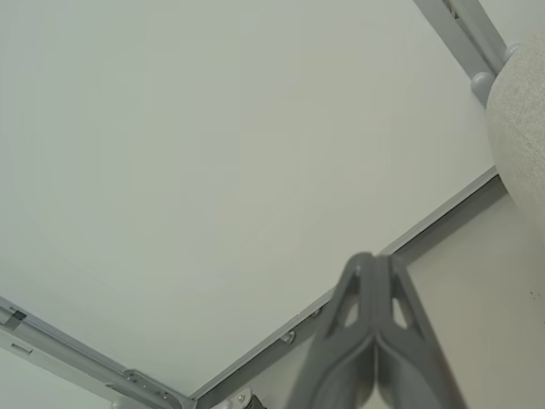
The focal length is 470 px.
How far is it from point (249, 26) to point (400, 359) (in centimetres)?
72.7

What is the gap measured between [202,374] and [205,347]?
0.089 metres

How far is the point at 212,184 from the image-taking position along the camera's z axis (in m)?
0.866

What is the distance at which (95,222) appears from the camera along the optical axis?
0.924 m

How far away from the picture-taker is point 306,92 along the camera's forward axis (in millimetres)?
771

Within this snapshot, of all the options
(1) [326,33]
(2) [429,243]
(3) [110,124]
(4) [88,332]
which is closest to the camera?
(1) [326,33]

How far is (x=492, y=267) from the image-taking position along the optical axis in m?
0.739

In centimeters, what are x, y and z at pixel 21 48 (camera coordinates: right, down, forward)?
(-37.4, -23.4, 78.5)

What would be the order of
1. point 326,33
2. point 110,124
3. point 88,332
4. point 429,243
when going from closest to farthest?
point 326,33
point 110,124
point 429,243
point 88,332

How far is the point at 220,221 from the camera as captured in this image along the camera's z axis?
902 millimetres

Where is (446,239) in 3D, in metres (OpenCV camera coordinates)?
(0.347, 0.070, 0.887)

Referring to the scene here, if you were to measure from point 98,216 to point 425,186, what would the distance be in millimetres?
602

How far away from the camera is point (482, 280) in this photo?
737 mm

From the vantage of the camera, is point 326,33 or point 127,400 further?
point 127,400

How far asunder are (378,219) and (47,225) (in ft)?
2.014

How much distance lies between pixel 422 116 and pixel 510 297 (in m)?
0.333

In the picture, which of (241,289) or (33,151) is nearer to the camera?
(33,151)

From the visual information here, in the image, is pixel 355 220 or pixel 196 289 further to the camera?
pixel 196 289

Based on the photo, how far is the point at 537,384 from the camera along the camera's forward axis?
54.0cm

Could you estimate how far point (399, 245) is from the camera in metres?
0.891

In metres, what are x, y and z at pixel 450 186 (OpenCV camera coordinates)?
(0.331, -0.033, 0.824)

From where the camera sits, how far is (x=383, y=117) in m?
0.776

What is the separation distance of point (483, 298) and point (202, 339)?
61.8 centimetres
